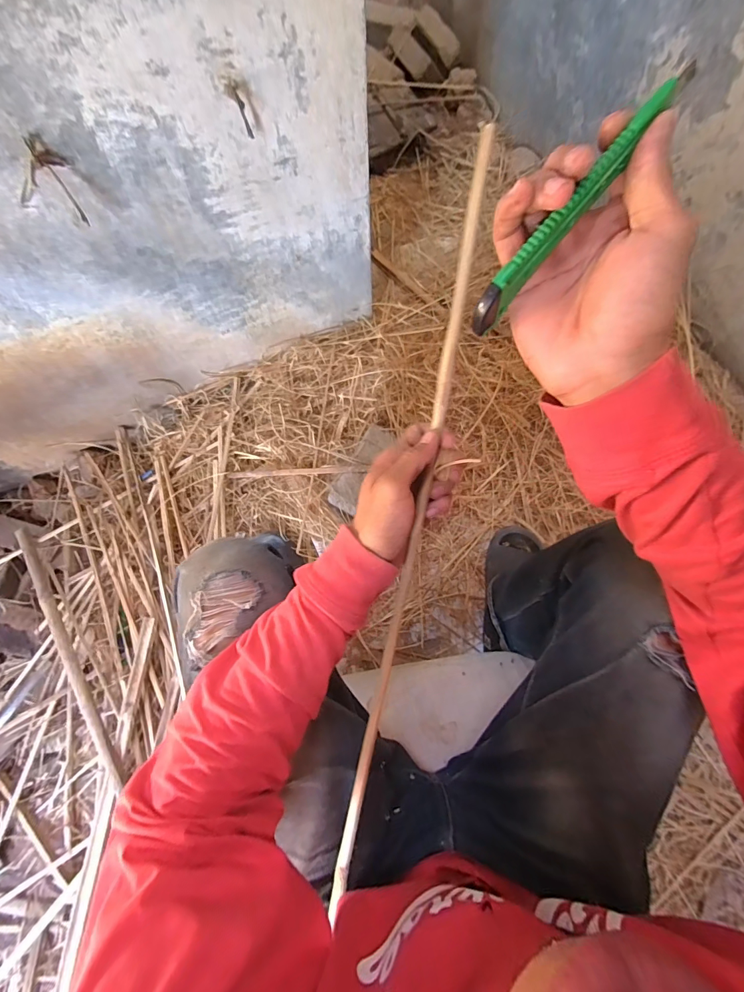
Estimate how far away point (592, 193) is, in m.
0.206
